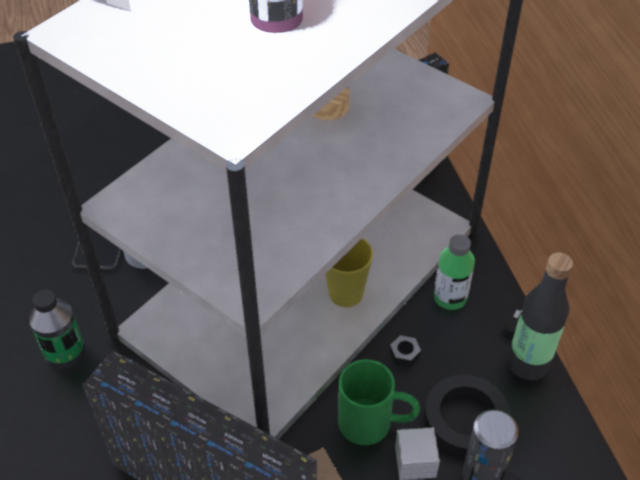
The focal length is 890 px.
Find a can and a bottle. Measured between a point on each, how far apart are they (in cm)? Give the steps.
Can: pixel (490, 446), depth ≈ 106.9 cm
Bottle: pixel (56, 330), depth ≈ 122.9 cm
Difference in the image plane ≈ 57.9 cm
Depth difference = 122.9 − 106.9 = 16.0 cm
Total distance = √(difference in the image plane² + depth difference²) = √(57.9² + 16.0²) = 60.1 cm
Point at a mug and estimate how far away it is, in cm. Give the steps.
Location: (369, 390)
Edge pixels: (341, 374), (388, 427)
Apparent span = √((388 − 341)² + (427 − 374)²) = 71 px
Actual span ≈ 9.8 cm
Depth = focal length × actual span ÷ apparent span = 890 × 9.8 ÷ 71 = 122.8 cm
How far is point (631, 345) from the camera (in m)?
1.504
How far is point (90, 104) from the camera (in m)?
1.673
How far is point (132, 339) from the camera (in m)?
1.308
